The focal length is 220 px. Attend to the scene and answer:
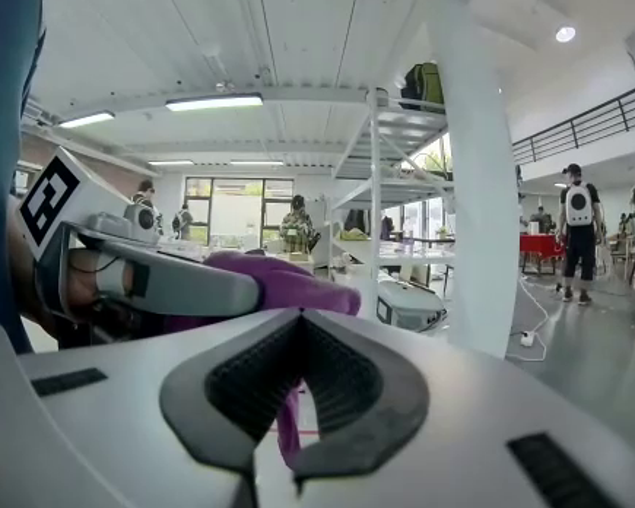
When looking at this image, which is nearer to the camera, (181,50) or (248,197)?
(181,50)

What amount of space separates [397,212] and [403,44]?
170.69 inches

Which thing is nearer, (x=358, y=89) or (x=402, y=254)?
(x=402, y=254)

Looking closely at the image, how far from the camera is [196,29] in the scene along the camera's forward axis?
1.123 meters

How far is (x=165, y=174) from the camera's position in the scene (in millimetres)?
4425

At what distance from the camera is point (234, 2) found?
90.6cm

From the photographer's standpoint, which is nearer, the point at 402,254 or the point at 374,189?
the point at 374,189

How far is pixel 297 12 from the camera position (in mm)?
1065

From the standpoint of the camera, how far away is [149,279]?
0.120 m

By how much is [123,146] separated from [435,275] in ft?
22.753

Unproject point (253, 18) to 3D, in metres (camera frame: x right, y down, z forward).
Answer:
(-0.513, -1.838, 1.092)

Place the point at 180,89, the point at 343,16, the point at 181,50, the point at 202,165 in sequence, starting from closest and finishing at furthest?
1. the point at 343,16
2. the point at 181,50
3. the point at 180,89
4. the point at 202,165

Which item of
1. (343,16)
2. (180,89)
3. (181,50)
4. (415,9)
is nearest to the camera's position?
(415,9)

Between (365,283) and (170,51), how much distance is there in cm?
303.7

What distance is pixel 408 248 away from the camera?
1181 millimetres

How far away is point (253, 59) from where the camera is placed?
63.28 inches

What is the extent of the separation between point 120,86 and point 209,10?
1.873 m

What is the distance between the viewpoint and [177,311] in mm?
126

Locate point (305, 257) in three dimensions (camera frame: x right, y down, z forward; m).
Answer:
(-0.141, 0.047, 2.701)

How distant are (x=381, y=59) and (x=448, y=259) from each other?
1974 mm

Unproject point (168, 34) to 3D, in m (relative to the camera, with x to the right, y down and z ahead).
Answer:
(-1.348, -1.866, 1.100)

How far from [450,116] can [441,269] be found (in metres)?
3.018

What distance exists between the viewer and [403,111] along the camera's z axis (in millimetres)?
1054
